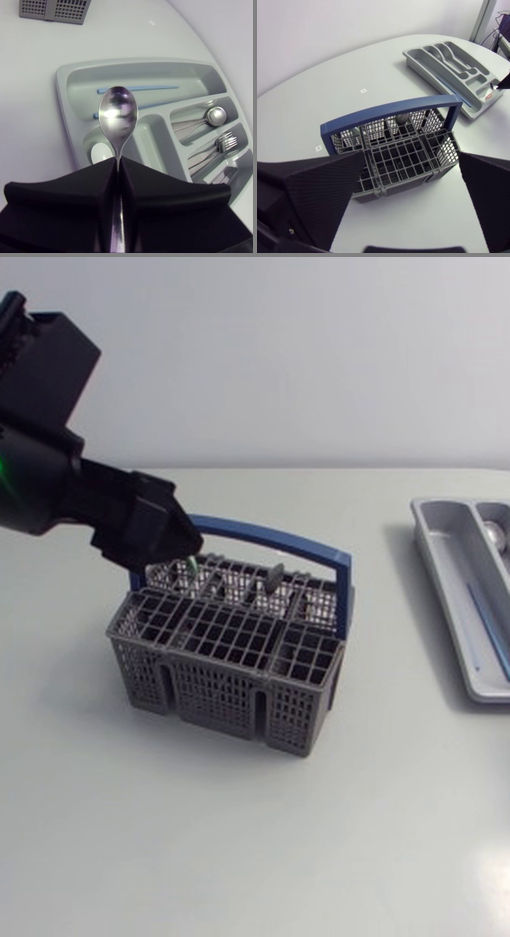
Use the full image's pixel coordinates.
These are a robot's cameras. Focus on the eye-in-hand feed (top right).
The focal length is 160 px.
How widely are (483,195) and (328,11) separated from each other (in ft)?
2.23

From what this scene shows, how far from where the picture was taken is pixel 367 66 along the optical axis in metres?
0.59

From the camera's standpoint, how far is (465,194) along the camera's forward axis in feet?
1.07

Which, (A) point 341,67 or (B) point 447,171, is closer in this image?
(B) point 447,171

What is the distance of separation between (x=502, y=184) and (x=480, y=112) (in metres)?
0.45

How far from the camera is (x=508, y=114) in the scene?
45.4 cm

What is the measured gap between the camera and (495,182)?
2.16 inches

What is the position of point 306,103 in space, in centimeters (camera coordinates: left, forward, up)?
(26.5, 49.4, 7.3)

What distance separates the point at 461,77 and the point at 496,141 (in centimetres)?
27.9

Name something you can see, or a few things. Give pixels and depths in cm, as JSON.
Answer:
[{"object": "basket", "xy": [399, 151], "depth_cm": 27.7}]

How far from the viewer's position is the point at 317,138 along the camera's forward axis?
0.42 metres

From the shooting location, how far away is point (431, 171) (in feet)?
0.81

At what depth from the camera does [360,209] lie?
1.062 ft

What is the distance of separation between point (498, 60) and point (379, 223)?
3.087ft

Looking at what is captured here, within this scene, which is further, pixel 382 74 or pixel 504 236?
pixel 382 74

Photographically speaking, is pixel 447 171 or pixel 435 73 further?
pixel 435 73

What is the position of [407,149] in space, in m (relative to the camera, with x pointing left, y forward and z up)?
(-0.042, 0.279, -0.041)

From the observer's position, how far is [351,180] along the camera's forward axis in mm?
95
